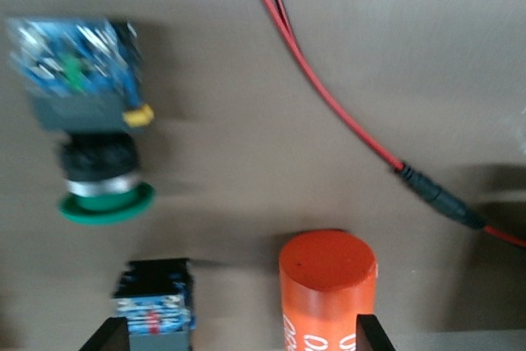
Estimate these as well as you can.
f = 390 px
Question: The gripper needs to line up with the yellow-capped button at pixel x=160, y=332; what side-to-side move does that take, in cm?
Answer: 4 cm to the left

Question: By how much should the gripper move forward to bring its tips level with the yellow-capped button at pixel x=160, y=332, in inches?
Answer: 1 in

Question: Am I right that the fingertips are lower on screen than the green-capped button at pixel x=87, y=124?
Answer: yes

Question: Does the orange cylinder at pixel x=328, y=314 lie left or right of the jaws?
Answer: right

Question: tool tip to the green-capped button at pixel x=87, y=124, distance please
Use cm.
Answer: 10 cm

